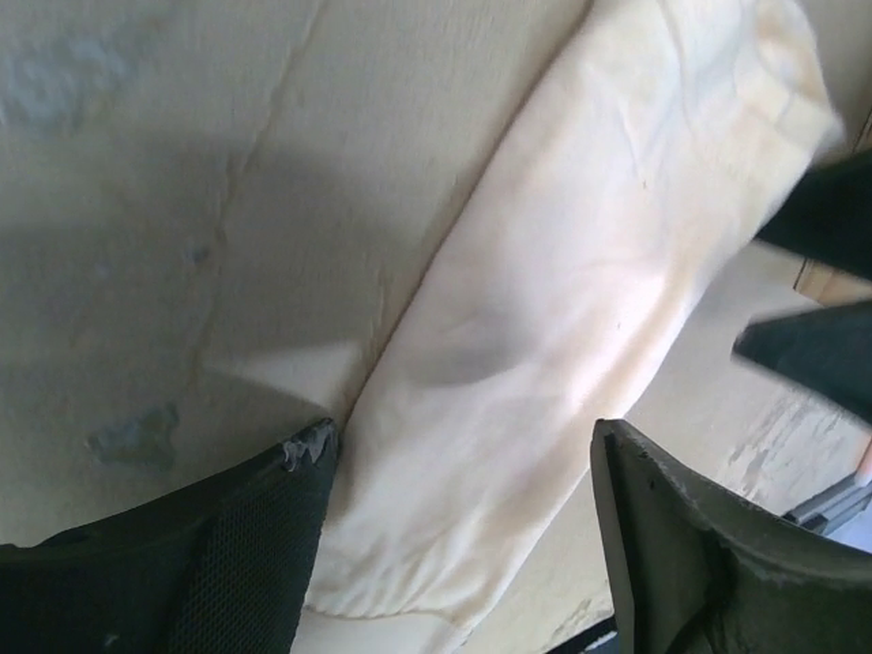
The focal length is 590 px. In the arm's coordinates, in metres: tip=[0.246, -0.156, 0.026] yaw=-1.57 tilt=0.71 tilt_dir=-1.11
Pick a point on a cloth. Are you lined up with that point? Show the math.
Cloth: pixel (675, 123)
Where the gripper would land if it went straight down: (448, 408)
Gap right in the picture ~ 0.074 m
Gap up in the picture ~ 0.065 m
Picture right, in the arm's axes = (cos(yaw), sin(yaw)) = (cos(-1.57), sin(-1.57)) = (0.001, -1.000)
Picture up, in the arm's axes = (-sin(yaw), cos(yaw)) = (1.000, 0.001)
Move = gap right * picture right + gap up * picture up = 0.074 * (0.001, -1.000) + 0.065 * (1.000, 0.001) = (0.065, -0.074) m
Target = tip + move = (0.246, -0.156) + (0.065, -0.074) = (0.311, -0.230) m
Distance to move = sqrt(0.065**2 + (-0.074)**2) = 0.098 m
Lined up (within 0.02 m)? 0.098 >= 0.02, so no
